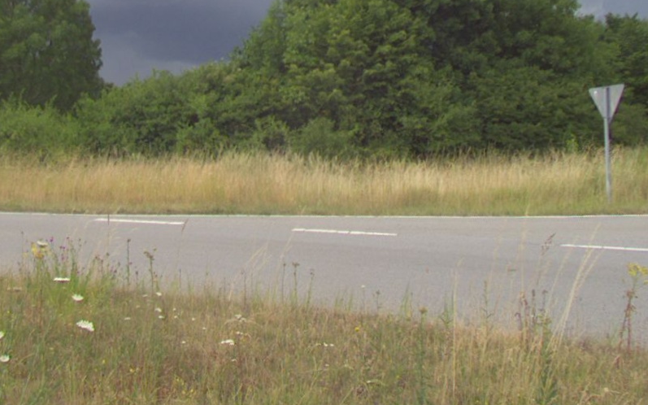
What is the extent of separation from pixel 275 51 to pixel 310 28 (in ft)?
4.78

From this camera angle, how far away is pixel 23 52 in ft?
95.7

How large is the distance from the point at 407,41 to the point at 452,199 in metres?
11.9

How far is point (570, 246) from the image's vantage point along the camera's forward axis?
10.4 metres

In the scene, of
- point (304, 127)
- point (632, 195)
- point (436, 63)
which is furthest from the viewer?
point (436, 63)

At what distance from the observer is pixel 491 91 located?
28.8 metres

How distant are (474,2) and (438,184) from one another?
12.6 metres

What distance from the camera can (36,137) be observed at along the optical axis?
2573 cm

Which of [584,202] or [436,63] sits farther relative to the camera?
[436,63]

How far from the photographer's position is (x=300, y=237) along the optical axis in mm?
10887

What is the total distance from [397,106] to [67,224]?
55.9 feet

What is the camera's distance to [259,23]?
28631mm

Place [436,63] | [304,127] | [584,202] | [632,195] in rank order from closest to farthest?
[584,202] < [632,195] < [304,127] < [436,63]

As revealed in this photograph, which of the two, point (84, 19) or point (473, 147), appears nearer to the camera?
point (473, 147)

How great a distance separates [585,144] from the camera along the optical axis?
28.9 m

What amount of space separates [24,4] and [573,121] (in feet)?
73.0

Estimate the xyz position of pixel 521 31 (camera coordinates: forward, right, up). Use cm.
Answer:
(3170, 739, 632)

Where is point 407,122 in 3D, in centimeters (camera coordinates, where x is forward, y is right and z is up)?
(2687, 265, 253)

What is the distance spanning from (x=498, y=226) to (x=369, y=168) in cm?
908

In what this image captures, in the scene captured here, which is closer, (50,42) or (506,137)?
(506,137)

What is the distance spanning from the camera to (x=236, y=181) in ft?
54.8

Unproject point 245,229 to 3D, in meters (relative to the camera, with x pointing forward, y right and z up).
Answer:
(11.59, -1.13, -0.37)

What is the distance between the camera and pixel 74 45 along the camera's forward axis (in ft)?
102
